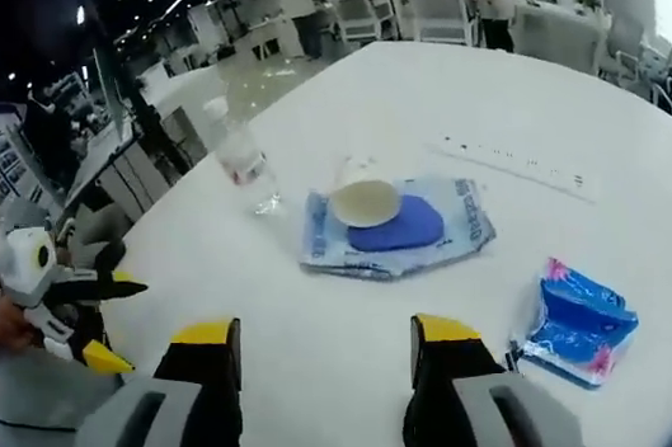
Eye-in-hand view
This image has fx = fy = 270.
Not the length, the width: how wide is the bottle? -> Around 52 millimetres.
